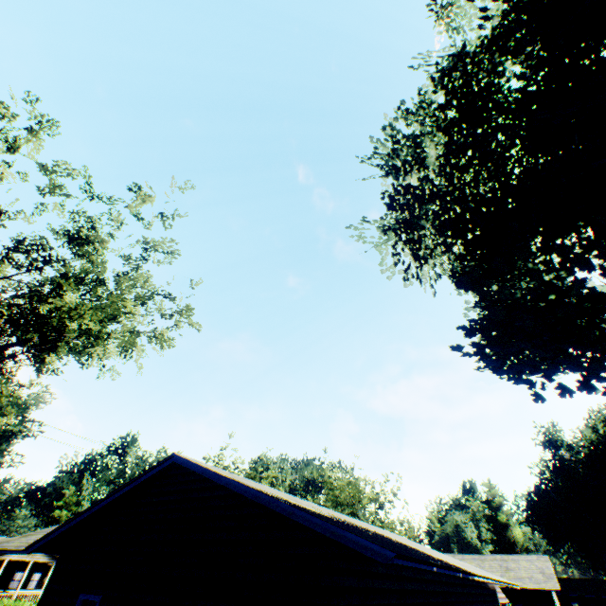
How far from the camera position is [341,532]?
5.43 meters

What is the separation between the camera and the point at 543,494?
61125mm

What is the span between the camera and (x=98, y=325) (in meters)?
12.7

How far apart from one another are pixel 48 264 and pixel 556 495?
77515 millimetres

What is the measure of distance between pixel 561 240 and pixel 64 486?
8514cm

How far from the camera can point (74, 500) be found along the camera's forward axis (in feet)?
185

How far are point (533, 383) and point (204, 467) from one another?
1094 centimetres

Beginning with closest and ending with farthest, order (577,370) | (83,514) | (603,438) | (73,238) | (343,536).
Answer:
(343,536) < (577,370) < (83,514) < (73,238) < (603,438)

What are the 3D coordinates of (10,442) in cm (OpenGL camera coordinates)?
(-5110, -2443, -5300)

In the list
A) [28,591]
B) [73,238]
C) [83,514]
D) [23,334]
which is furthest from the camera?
[28,591]

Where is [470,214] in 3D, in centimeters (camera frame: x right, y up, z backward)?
(663, 351, -1202)

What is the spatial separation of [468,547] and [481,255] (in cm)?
10024

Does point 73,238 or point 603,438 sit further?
point 603,438

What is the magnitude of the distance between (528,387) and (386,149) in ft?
48.0

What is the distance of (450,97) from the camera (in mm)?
14250

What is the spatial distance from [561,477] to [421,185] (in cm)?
7919

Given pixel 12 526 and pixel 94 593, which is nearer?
pixel 94 593

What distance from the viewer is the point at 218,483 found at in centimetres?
824

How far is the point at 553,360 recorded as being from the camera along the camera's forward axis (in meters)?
8.84

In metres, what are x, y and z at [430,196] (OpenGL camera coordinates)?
(5.19, 4.35, -12.36)

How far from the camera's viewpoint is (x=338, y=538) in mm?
5473

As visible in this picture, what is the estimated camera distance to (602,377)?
631 cm

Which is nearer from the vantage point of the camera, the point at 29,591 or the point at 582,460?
the point at 29,591
